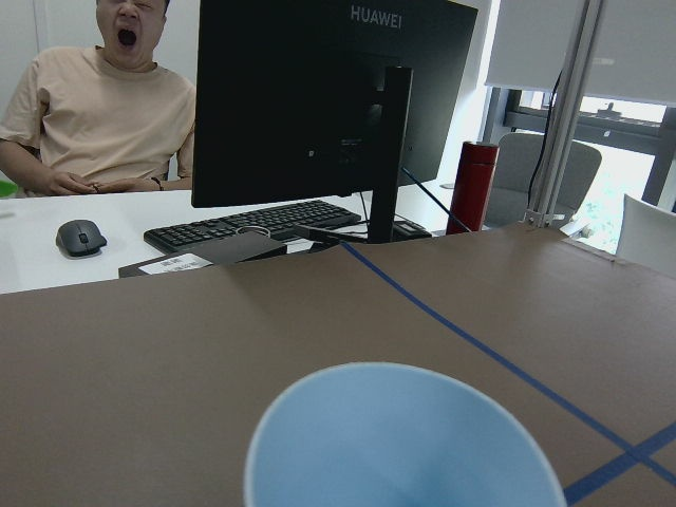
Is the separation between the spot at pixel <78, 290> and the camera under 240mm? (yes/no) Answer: No.
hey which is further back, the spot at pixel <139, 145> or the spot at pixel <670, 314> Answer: The spot at pixel <139, 145>.
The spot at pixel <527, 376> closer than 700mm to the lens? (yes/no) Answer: Yes.
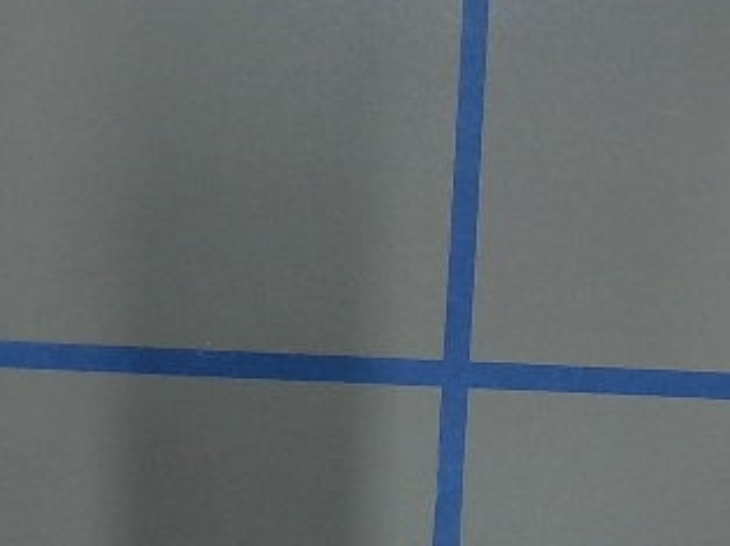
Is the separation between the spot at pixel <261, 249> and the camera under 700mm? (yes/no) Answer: Yes.
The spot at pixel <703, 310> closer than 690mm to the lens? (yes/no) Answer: Yes.
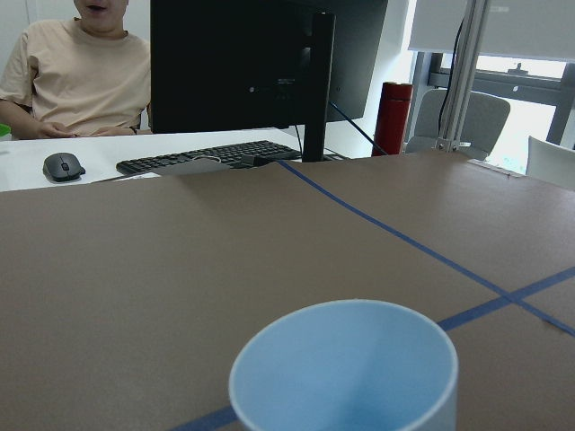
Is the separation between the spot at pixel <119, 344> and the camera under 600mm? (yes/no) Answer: Yes.
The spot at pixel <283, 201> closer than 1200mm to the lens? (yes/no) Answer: Yes.
